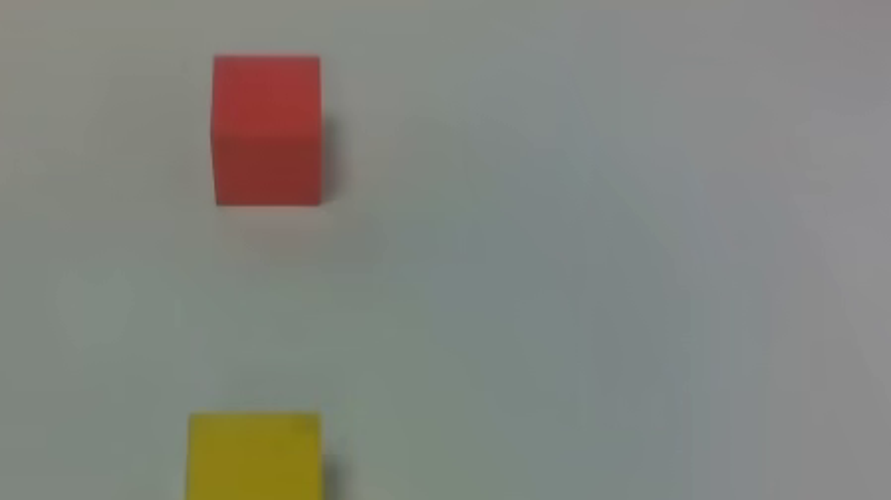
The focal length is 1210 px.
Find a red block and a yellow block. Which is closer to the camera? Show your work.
Red block: pixel (266, 125), depth ≈ 43.1 cm
Yellow block: pixel (256, 497), depth ≈ 35.0 cm
Depths: 35.0 < 43.1
Closer: yellow block
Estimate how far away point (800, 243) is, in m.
0.458
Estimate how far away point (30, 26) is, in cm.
52.1
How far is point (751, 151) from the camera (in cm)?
48.6
